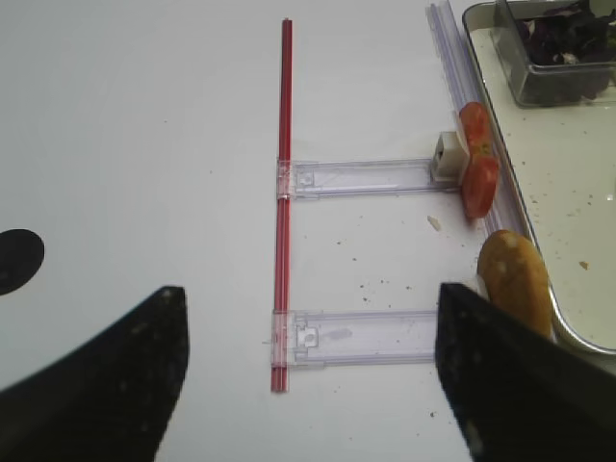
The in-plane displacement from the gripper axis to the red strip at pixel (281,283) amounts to 1 in left and 4 in down.
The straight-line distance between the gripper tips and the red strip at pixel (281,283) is 9 in.
